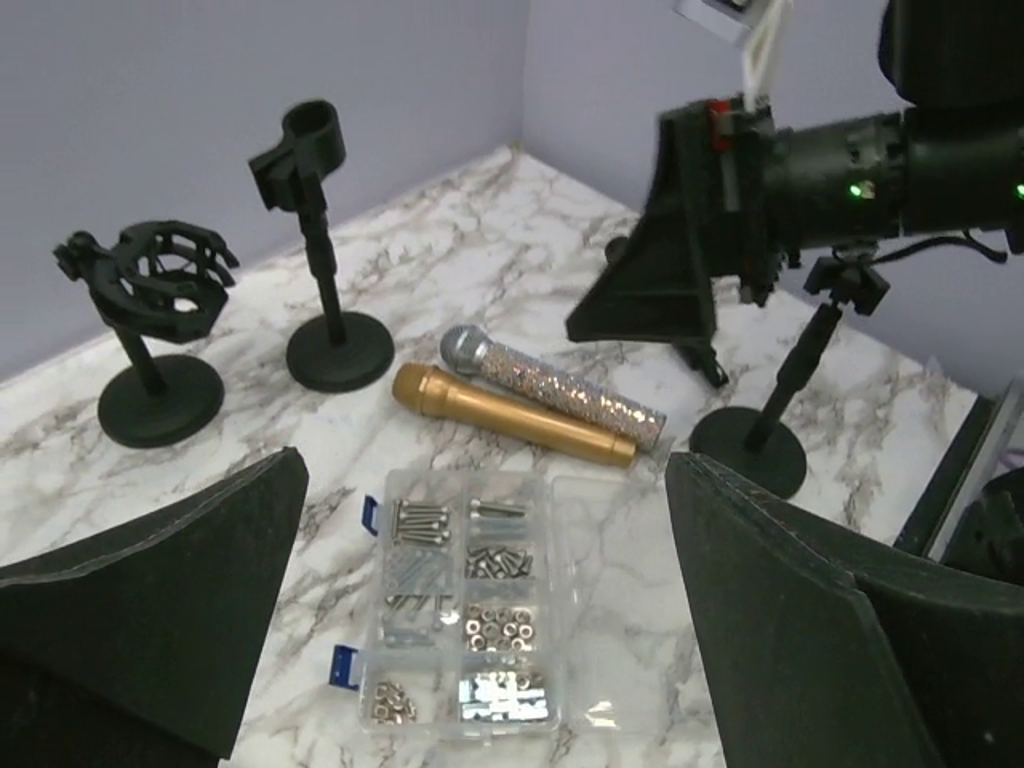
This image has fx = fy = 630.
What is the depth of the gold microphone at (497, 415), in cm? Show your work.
Real span ≈ 23.2 cm
Endpoints: (396, 378), (630, 465)
Span in pixels = √((630 - 396)² + (465 - 378)²) = 250 px
Depth = focal length · real span / span in pixels = 630 · 23.2 / 250 = 58.5 cm
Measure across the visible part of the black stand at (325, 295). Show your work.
Real span ≈ 24.9 cm
Endpoints: (283, 123), (349, 390)
Span in pixels = √((349 - 283)² + (390 - 123)²) = 275 px
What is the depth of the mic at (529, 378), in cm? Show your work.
Real span ≈ 23.1 cm
Endpoints: (442, 337), (656, 438)
Span in pixels = √((656 - 442)² + (438 - 337)²) = 237 px
Depth = focal length · real span / span in pixels = 630 · 23.1 / 237 = 61.4 cm
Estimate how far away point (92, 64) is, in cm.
53.1
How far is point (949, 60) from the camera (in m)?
0.225
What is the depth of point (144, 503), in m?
0.531
